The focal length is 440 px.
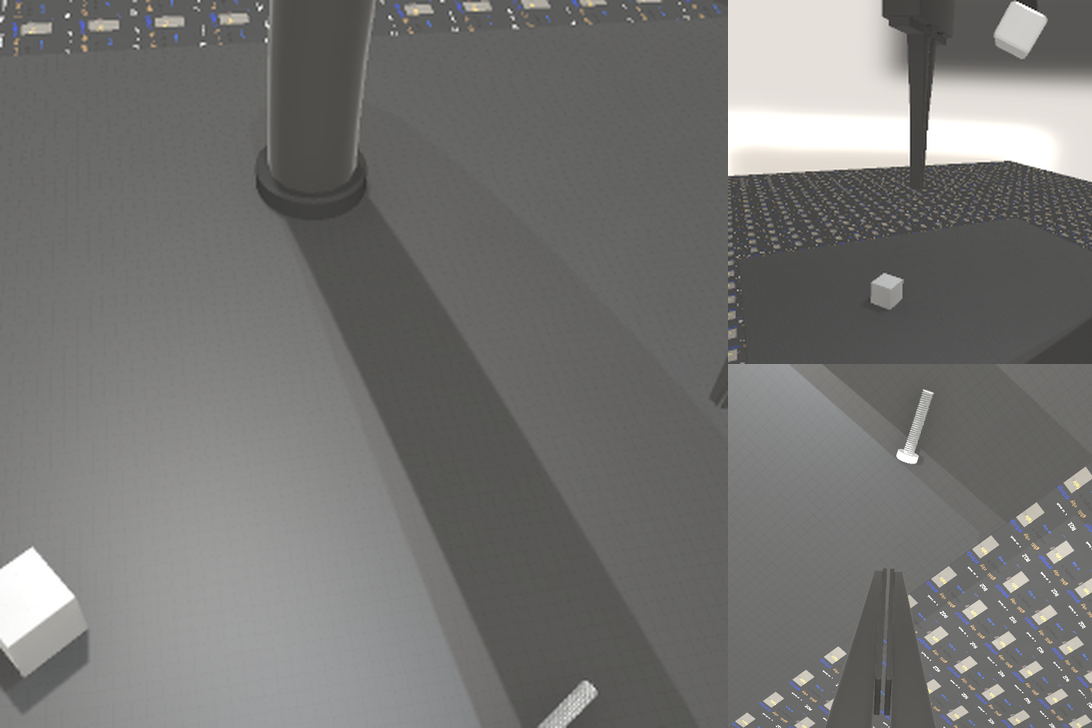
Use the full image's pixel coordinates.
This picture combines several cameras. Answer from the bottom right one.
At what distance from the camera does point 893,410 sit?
0.378 metres

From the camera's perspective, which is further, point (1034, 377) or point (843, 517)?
point (843, 517)

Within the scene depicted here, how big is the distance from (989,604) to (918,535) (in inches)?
38.38

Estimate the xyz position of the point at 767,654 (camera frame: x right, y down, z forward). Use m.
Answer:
(-0.162, 0.123, 0.492)

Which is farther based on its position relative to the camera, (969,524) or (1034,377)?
(969,524)

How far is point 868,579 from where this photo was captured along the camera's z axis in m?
0.449

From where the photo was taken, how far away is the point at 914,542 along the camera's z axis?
1.413ft

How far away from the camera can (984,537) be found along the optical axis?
0.428m

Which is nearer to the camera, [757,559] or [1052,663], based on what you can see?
[757,559]

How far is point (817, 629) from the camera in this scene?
1.563 ft

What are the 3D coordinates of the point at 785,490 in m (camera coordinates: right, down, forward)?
(-0.117, -0.052, 0.409)

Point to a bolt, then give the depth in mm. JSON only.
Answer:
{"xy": [915, 430], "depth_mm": 371}

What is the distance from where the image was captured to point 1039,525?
1.241 m

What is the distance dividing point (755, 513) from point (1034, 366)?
0.283 m

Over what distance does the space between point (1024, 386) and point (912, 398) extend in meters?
0.094

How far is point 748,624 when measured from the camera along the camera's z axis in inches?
18.68

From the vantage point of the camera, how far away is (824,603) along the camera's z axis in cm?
46.2

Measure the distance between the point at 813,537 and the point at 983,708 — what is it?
51.08 inches
